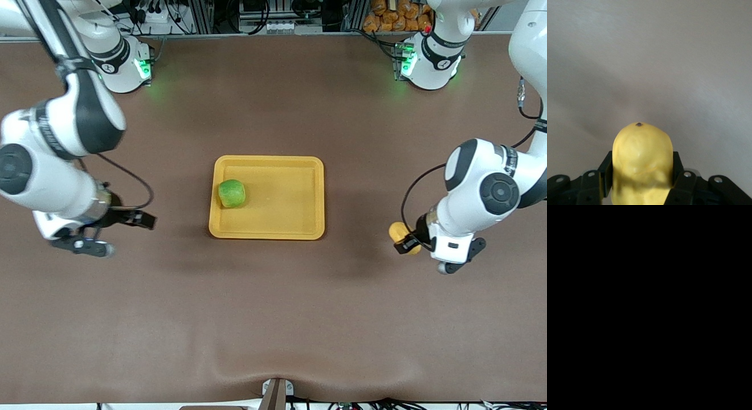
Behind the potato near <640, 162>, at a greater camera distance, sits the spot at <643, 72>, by 5.0 inches.
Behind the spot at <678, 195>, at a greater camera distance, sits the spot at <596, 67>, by 5.9 inches.
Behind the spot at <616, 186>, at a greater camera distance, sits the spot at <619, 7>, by 3.8 inches.
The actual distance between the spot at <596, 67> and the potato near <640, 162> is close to 6.5 inches.
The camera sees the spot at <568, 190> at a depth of 4.2 inches.
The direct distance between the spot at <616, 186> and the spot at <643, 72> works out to 6.3 inches.
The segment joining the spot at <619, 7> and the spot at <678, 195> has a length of 8.8 inches.
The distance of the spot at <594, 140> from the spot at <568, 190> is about 6.4 inches.
